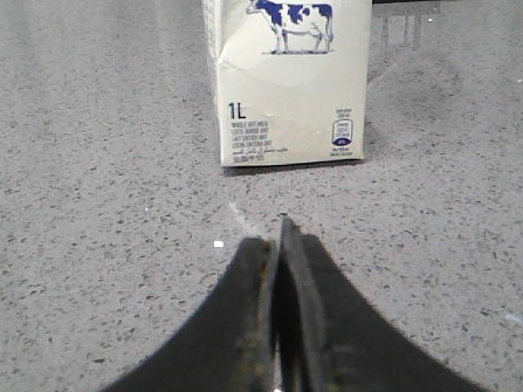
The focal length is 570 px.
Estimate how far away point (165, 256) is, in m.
0.23
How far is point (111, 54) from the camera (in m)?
0.47
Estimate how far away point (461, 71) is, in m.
0.41
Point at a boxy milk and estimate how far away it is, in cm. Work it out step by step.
Location: (289, 52)
Edges: (205, 27), (369, 27)
Size in pixels = 369 − 205 = 164 px
Physical size ≈ 7.4 cm
Distance = focal length × physical size ÷ size in pixels = 570 × 7.4 ÷ 164 = 25.7 cm
